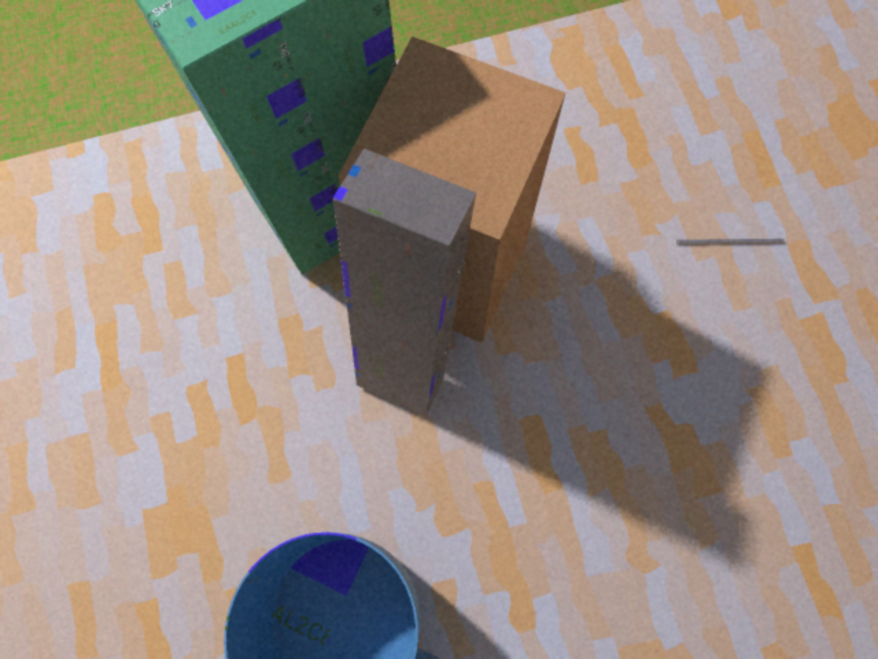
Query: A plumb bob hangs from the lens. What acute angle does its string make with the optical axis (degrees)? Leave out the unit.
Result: 16
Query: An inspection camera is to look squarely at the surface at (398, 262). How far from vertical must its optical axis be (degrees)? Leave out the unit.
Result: 79
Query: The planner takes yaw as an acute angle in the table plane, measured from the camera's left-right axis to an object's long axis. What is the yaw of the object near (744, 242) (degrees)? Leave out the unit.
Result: 0
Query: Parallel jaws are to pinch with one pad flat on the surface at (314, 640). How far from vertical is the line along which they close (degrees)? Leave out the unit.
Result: 0
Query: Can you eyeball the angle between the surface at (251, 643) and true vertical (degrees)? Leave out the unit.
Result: 2
